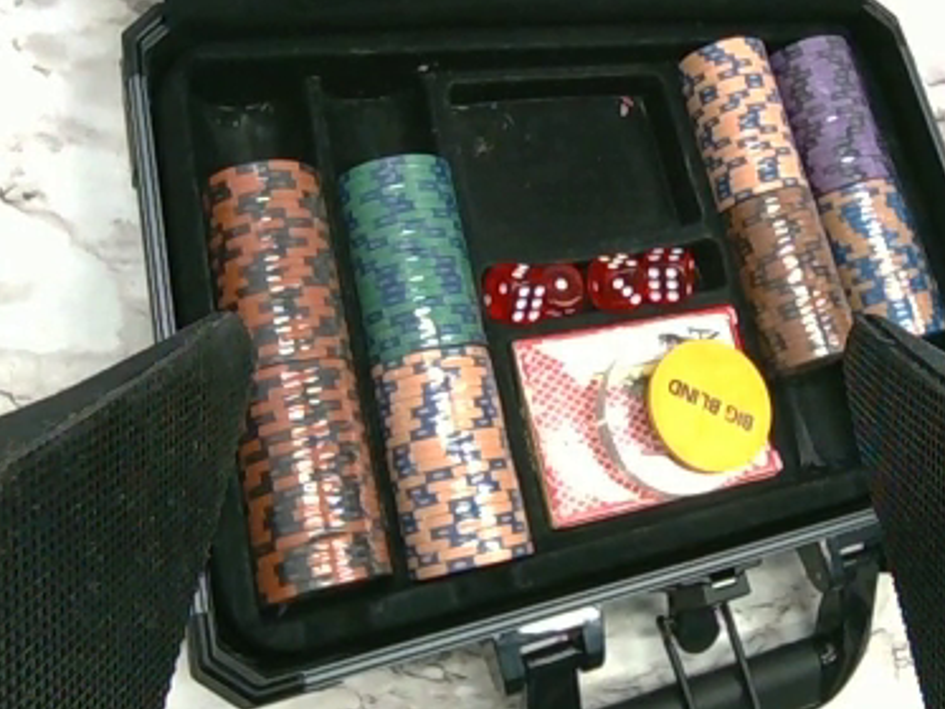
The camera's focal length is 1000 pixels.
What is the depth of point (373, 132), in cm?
37.5
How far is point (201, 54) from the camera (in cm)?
33.2
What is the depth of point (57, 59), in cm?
35.2
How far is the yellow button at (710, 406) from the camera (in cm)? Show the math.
Actual size ≈ 4.6 cm
Opposite edges: (710, 343), (710, 472)
Apparent size = 472 − 343 = 129 px
Depth = focal length × actual size ÷ apparent size = 1000 × 4.6 ÷ 129 = 35.7 cm
